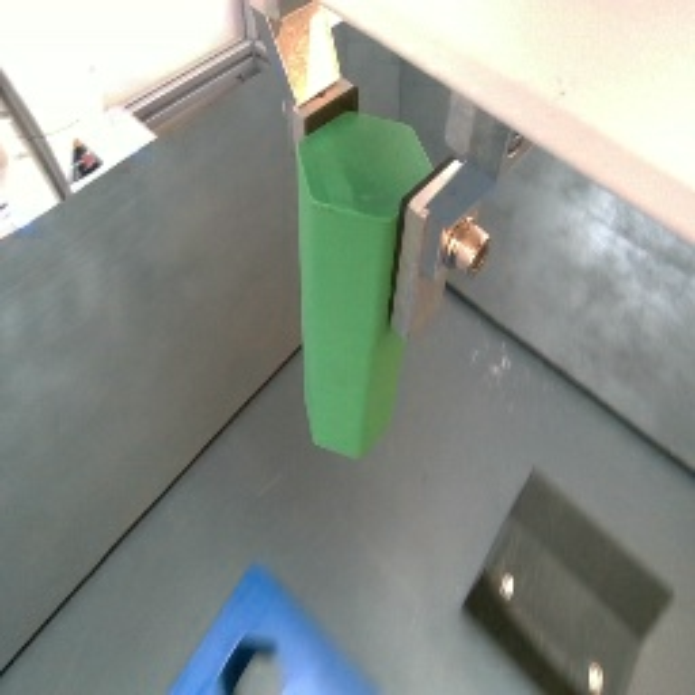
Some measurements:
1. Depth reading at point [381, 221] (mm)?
112
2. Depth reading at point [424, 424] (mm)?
440
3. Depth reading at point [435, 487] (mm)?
408
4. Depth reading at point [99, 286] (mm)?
367
